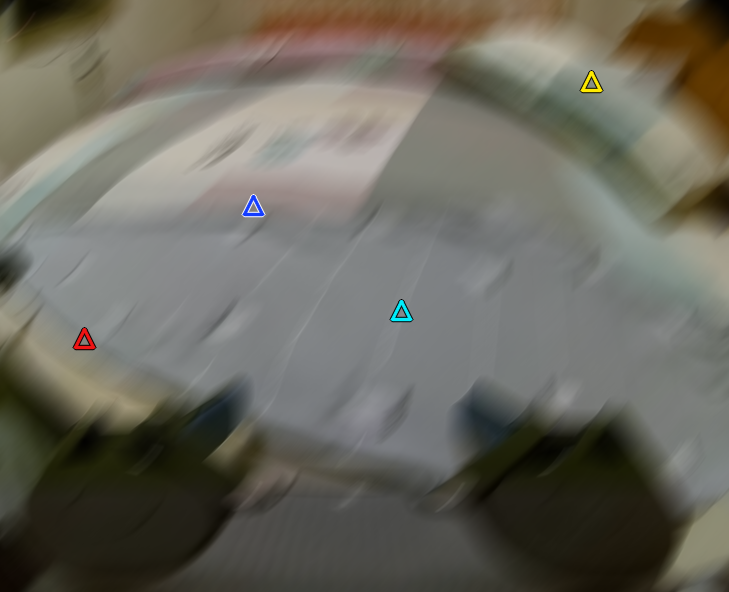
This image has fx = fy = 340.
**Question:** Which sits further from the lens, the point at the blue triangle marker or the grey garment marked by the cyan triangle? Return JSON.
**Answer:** {"result": "point at the blue triangle marker"}

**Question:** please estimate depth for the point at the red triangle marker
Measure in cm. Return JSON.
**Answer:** {"result_cm": 18.9}

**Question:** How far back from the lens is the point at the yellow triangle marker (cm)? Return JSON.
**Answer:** {"result_cm": 39.4}

